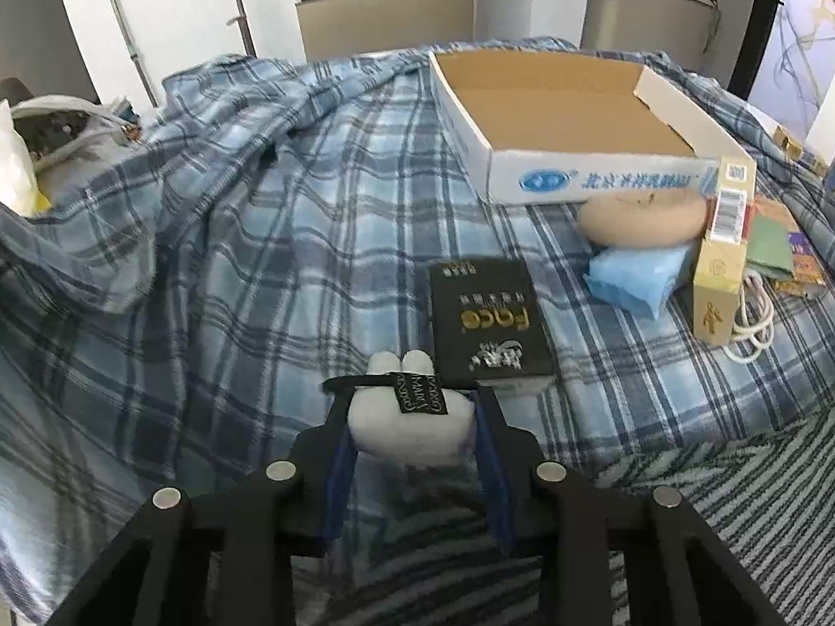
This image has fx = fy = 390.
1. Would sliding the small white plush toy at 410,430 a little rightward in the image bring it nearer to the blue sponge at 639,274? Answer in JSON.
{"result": "yes"}
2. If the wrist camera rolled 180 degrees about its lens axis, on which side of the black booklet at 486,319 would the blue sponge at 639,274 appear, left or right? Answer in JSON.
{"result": "left"}
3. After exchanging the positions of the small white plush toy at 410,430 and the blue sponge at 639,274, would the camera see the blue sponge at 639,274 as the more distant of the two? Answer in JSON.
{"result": "no"}
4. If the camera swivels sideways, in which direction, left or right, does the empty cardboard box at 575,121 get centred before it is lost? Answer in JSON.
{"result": "right"}
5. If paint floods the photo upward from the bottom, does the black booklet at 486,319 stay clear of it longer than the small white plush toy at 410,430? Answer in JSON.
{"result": "yes"}
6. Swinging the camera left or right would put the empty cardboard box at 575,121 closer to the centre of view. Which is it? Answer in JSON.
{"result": "right"}
